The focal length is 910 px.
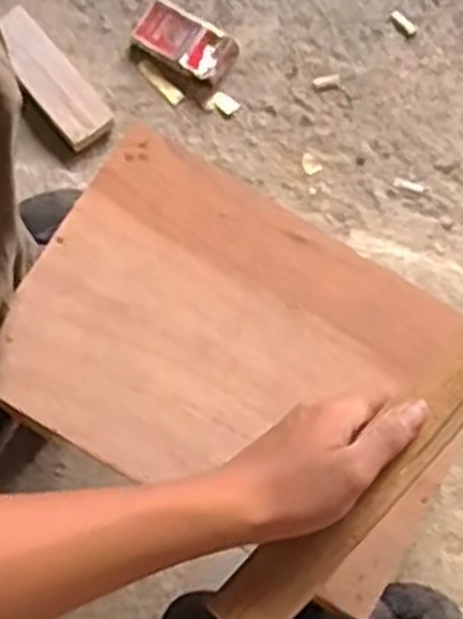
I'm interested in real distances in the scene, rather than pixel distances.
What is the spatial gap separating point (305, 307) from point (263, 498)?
0.212m

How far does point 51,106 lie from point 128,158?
0.918ft

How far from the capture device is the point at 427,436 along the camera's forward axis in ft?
1.680

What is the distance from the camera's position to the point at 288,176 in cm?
92.6

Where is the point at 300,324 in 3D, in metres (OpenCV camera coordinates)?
(0.049, 0.011, 0.643)

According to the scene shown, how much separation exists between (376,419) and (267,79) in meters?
0.525

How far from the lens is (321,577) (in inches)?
19.53

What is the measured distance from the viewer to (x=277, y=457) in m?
0.473

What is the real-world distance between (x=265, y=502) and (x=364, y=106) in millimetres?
589

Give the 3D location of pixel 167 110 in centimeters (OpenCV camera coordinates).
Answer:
(-6.3, -19.7, 92.5)

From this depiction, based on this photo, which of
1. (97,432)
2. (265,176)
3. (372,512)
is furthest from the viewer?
(265,176)

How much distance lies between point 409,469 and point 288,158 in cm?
48.7

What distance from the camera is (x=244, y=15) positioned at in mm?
952

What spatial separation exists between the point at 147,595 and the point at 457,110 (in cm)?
58.0

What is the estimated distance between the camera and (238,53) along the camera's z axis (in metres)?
0.938

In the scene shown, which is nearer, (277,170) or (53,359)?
(53,359)

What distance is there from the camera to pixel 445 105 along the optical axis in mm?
961

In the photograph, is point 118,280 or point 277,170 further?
point 277,170

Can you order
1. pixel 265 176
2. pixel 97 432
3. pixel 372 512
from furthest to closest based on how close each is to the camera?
pixel 265 176 > pixel 97 432 > pixel 372 512

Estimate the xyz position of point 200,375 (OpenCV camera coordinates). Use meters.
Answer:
(-0.021, 0.046, 0.627)

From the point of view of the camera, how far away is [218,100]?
0.930 metres

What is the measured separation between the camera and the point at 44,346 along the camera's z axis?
24.63 inches

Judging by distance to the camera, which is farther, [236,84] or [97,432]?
[236,84]
